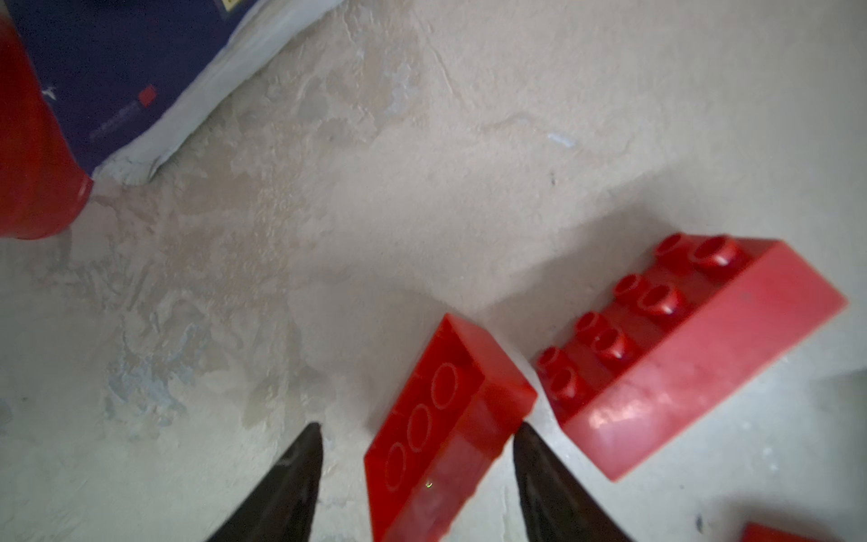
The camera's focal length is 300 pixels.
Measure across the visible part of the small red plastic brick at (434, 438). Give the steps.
Real size ≈ 3.7 cm
Edge pixels: (389, 412), (488, 470)
Size in the image = √((488 − 389)² + (470 − 412)²) = 115 px
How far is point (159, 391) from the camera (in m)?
0.143
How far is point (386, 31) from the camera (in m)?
0.106
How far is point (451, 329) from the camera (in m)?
0.105
